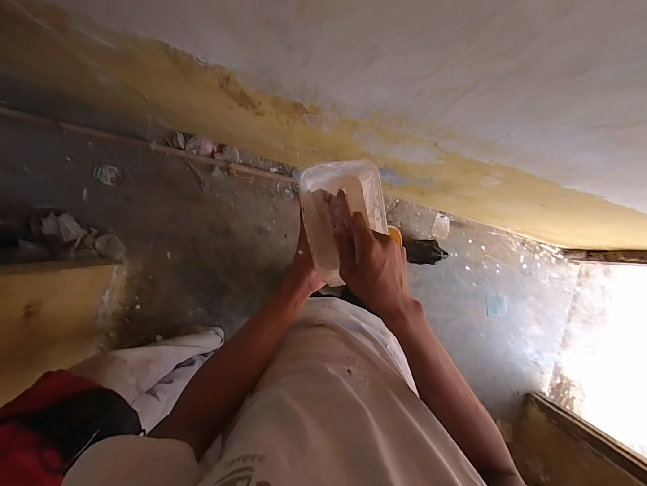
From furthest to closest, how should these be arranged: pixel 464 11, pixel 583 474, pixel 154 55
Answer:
pixel 583 474 > pixel 154 55 > pixel 464 11

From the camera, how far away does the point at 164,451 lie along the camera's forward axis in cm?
29.6

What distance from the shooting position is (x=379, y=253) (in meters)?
0.33

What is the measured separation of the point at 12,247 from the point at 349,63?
1644mm

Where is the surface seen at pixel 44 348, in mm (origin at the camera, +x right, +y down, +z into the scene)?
(-1025, 387, 1021)

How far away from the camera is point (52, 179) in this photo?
134.2 centimetres

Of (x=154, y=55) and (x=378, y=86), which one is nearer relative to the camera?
(x=378, y=86)

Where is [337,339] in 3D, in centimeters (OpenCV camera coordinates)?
(2.2, 14.9, 42.9)

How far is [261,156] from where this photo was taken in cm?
142.8

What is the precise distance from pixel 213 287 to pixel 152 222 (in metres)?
0.44

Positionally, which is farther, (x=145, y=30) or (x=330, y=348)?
(x=145, y=30)

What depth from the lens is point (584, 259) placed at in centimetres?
140.8

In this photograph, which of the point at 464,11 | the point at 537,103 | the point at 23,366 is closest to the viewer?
the point at 464,11

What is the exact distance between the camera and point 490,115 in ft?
1.96

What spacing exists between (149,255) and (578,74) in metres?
1.62

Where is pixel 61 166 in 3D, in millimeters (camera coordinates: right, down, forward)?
(-1267, -370, 1344)

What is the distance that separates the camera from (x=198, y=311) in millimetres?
1445

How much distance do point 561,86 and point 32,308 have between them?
61.85 inches

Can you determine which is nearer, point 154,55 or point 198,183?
point 154,55

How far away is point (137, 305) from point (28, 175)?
0.80m

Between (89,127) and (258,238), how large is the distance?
958 mm

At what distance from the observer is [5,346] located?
34.92 inches

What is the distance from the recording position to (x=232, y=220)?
1442 mm
